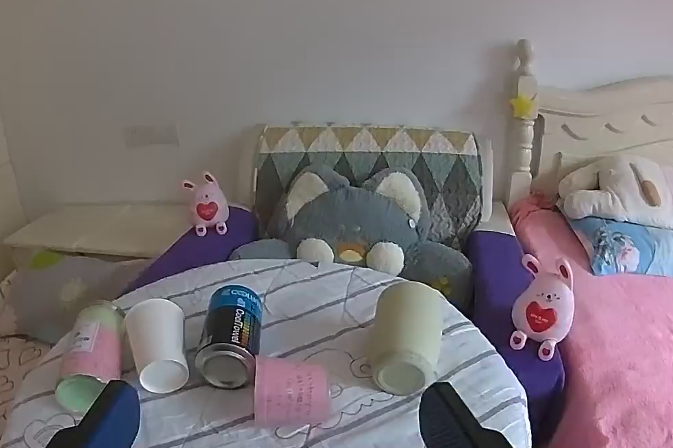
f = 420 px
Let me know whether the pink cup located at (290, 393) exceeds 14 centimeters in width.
No

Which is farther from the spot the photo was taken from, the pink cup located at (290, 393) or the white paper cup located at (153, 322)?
The white paper cup

